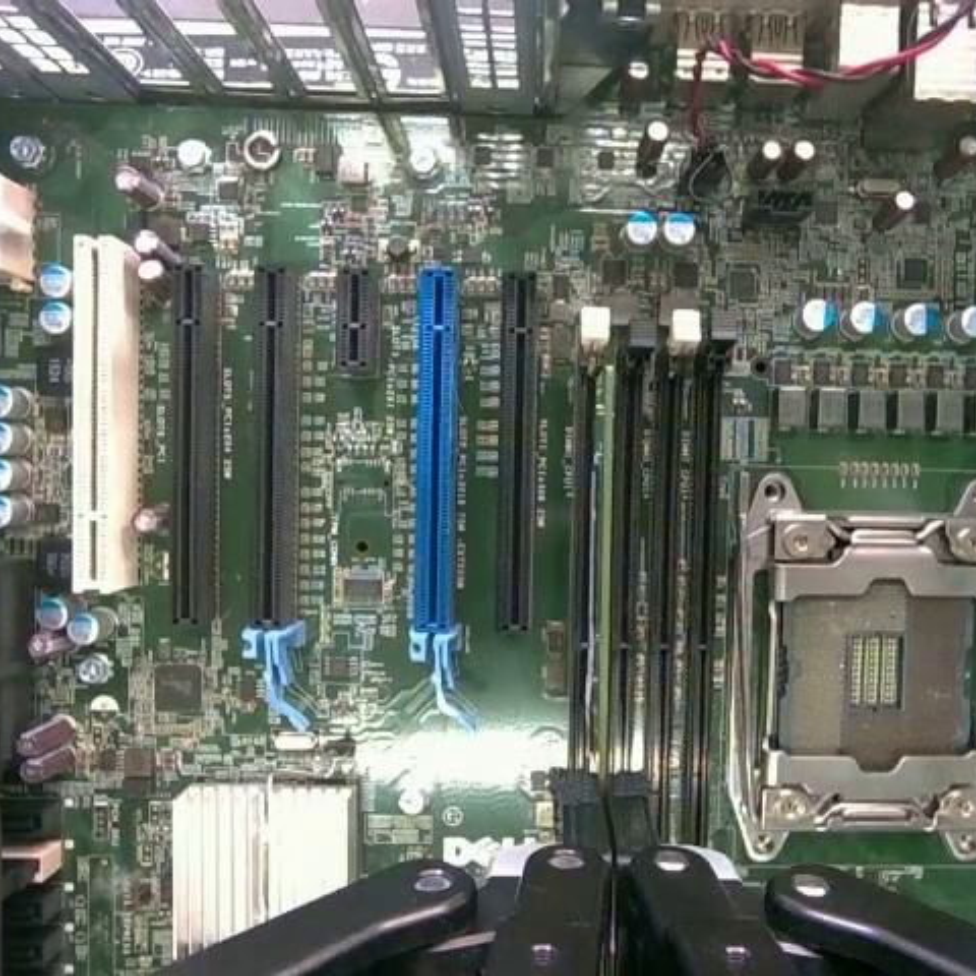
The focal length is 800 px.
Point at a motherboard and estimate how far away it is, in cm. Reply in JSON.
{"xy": [484, 458], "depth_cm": 21.0}
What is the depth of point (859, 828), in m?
0.211
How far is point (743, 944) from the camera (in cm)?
8.1
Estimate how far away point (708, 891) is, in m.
0.094
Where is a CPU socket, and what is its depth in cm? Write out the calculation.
Location: (873, 676)
Edge pixels: (881, 513), (881, 830)
Span in the image = 830 - 513 = 317 px
Actual span ≈ 8.4 cm
Distance from the camera = focal length × actual span / span in the image = 800 × 8.4 / 317 = 21.2 cm
